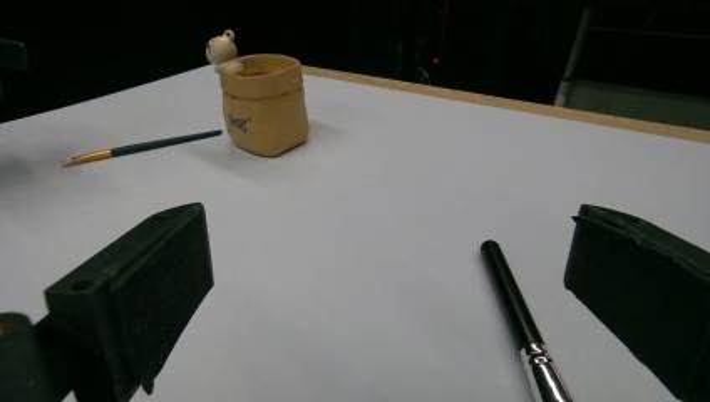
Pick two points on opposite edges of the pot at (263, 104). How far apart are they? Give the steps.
True size: about 7.7 cm
Opposite edges: (222, 101), (301, 80)
Apparent size = sqrt((301 - 222)^2 + (101 - 80)^2) = 82 px
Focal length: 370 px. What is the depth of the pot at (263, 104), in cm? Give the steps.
Depth = focal length * true size / apparent size = 370 * 7.7 / 82 = 34.7 cm
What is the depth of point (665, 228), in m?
0.237
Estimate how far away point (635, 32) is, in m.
1.349
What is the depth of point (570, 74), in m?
1.445
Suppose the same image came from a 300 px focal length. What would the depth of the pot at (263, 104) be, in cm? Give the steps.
Depth = focal length * true size / apparent size = 300 * 7.7 / 82 = 28.2 cm
